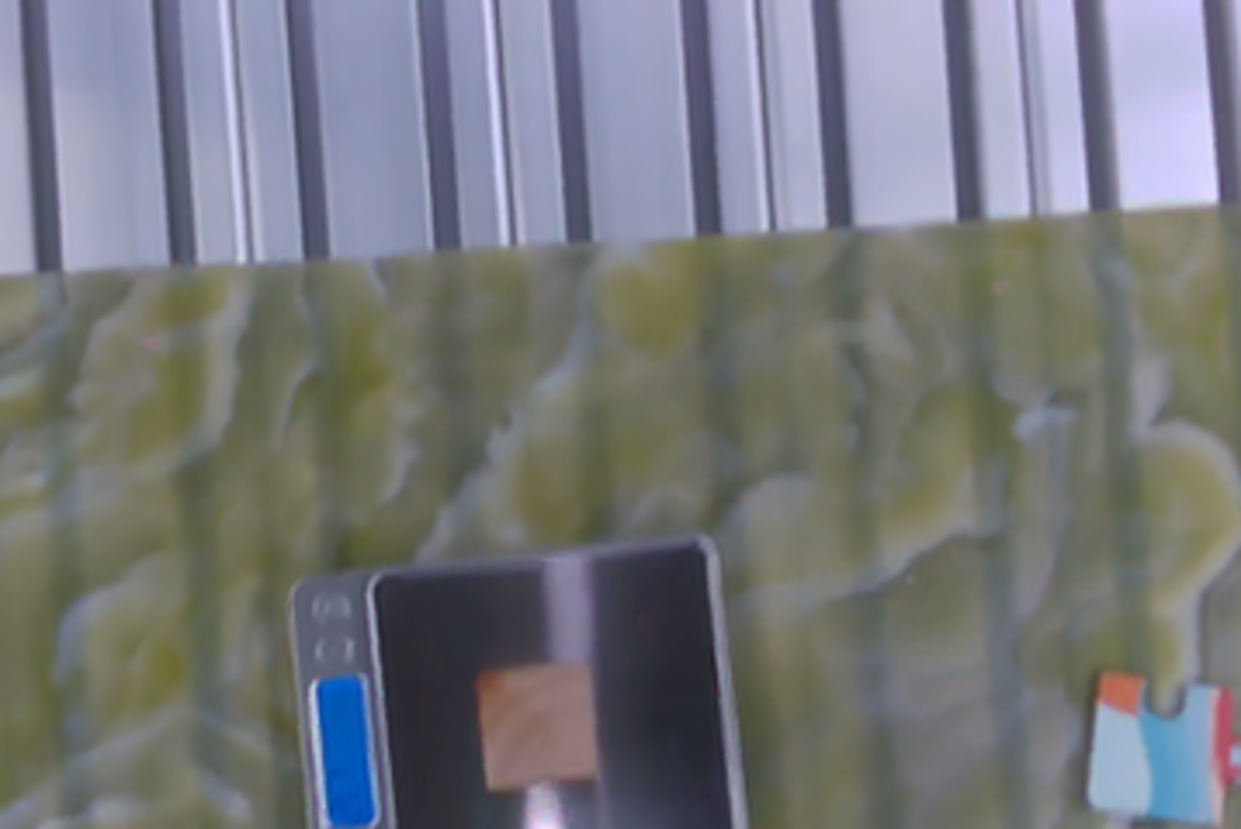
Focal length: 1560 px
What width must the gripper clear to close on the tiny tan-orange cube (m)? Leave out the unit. 0.031
